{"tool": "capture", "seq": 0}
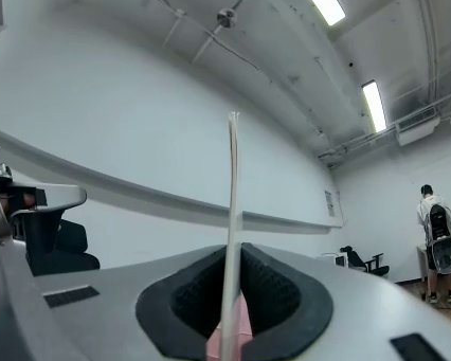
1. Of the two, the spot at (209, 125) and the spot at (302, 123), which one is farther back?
spot at (302, 123)
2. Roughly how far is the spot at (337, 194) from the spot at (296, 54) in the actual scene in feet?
11.1
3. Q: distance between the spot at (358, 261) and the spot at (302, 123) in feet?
10.6
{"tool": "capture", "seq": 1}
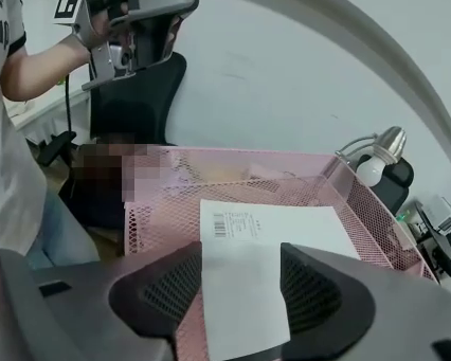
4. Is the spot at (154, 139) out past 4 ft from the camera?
Nope
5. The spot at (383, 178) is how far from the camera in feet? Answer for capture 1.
2.7
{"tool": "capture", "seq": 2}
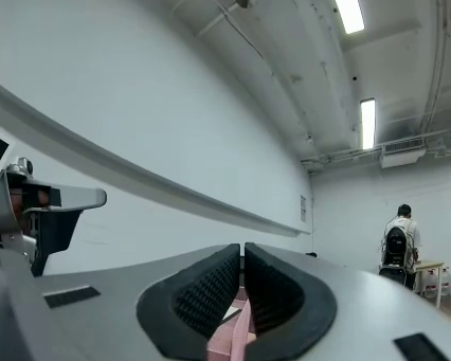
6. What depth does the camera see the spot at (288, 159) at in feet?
9.7
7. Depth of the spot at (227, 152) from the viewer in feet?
5.3
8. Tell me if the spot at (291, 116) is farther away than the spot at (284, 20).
Yep
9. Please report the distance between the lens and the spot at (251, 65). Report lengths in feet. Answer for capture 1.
2.2
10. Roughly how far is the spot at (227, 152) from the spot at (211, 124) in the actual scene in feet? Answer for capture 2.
1.1
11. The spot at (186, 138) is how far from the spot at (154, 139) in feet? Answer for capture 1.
0.7
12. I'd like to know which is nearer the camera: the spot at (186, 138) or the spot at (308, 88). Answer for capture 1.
spot at (308, 88)
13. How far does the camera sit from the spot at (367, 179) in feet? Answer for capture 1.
0.8
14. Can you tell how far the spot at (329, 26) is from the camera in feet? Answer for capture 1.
1.5
